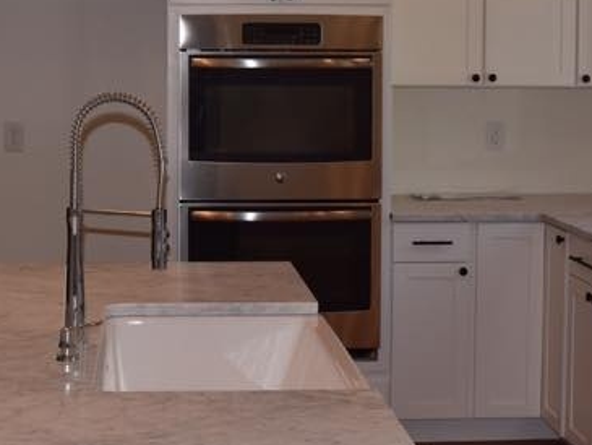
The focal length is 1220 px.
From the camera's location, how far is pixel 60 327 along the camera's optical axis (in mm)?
2316

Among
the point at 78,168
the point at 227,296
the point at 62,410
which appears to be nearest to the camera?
the point at 62,410

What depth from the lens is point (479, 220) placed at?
14.2ft

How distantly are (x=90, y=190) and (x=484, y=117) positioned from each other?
158cm

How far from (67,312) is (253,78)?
211cm

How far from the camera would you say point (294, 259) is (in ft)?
13.8

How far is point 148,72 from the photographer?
473 cm

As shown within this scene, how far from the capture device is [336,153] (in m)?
4.21

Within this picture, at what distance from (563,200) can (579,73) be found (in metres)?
0.49

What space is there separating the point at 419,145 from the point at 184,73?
1.14 meters

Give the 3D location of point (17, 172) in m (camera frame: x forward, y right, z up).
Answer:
(4.74, -1.09, 0.19)

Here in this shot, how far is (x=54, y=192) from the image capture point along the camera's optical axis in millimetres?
4758

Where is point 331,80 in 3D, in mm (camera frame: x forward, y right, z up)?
(4187, 122, 487)

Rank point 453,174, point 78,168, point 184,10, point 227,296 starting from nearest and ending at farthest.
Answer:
point 78,168
point 227,296
point 184,10
point 453,174

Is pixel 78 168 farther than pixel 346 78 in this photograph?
No

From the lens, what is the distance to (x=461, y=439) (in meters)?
4.56

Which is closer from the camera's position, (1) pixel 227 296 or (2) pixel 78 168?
(2) pixel 78 168

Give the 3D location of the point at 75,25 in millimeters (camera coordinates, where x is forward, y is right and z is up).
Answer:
(4688, -860, 767)

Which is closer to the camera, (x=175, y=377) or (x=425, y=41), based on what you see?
(x=175, y=377)

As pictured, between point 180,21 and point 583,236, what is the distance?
58.9 inches

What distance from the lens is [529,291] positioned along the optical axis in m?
4.41

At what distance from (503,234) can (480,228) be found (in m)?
0.09

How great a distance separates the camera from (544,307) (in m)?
4.40
